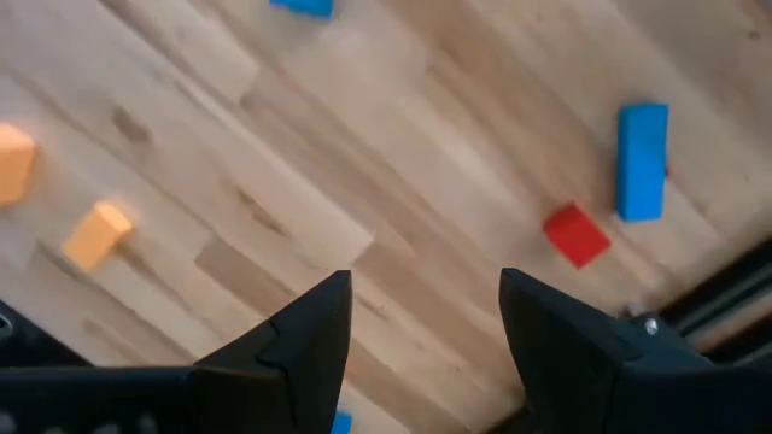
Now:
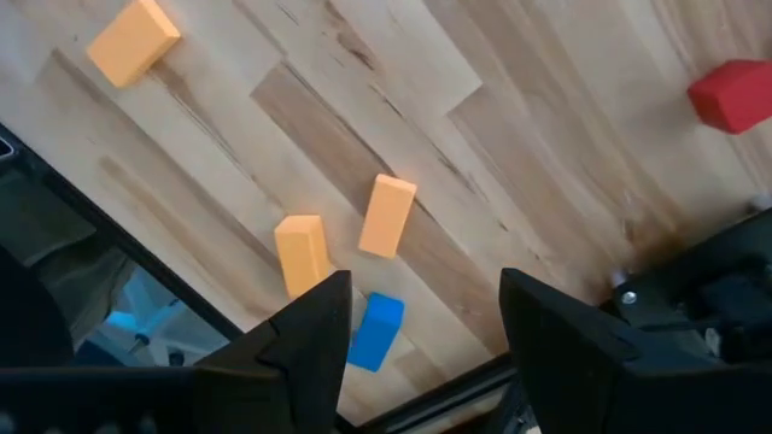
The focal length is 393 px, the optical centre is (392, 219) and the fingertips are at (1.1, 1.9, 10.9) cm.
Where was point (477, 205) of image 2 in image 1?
[394, 332]
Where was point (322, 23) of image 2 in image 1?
[240, 207]
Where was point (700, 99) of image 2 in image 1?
[552, 234]
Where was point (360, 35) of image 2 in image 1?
[268, 212]
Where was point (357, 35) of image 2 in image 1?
[266, 212]
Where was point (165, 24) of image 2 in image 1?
[119, 222]
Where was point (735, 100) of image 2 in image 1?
[568, 242]
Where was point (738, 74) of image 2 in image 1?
[573, 217]
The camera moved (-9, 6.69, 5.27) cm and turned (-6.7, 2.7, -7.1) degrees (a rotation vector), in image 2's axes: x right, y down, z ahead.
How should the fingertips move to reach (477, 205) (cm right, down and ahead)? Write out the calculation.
In image 1: (394, 332)
Lens distortion: small
With the camera's turn undone = (394, 332) rotated by (6.7, -2.7, 7.1) degrees = (365, 282)
Shift in x = 365 − 477 = -112 px
Pixels from centre = 365 − 392 = -27 px
Depth = (focal length × move right − pixels from centre × move ahead) ÷ shift = (393 × (-9) − (-27) × 5.27) ÷ (-112) = (-3537 − (-142.29)) ÷ (-112) = -3394.71 ÷ (-112) = 30.3 cm
Right of the camera = (x − centre x) × depth ÷ focal length = (477 − 392) × 30.3 ÷ 393 = 6.6 cm
Down from the camera = (y − centre y) × depth ÷ focal length = (205 − 219) × 30.3 ÷ 393 = -1.1 cm
From the fingertips = (right, down, depth) − fingertips = (6.6, -1.1, 30.3) − (1.1, 1.9, 10.9) = (5.5, -3.0, 19.4) cm
Between the fingers? no
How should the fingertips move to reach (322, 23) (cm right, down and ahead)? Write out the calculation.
In image 1: (240, 207)
Lens distortion: small
With the camera's turn undone = (240, 207) rotated by (6.7, -2.7, 7.1) degrees = (222, 139)
Shift in y = 139 − 23 = 116 px
Pixels from centre = 139 − 219 = -80 px
Depth = (focal length × move down − pixels from centre × move ahead) ÷ shift = (393 × 6.69 − (-80) × 5.27) ÷ 116 = (2629.17 − (-421.6)) ÷ 116 = 3050.77 ÷ 116 = 26.3 cm
Right of the camera = (x − centre x) × depth ÷ focal length = (322 − 392) × 26.3 ÷ 393 = -4.7 cm
Down from the camera = (y − centre y) × depth ÷ focal length = (23 − 219) × 26.3 ÷ 393 = -13.1 cm
From the fingertips = (right, down, depth) − fingertips = (-4.7, -13.1, 26.3) − (1.1, 1.9, 10.9) = (-5.8, -15.0, 15.4) cm
Between the fingers? no
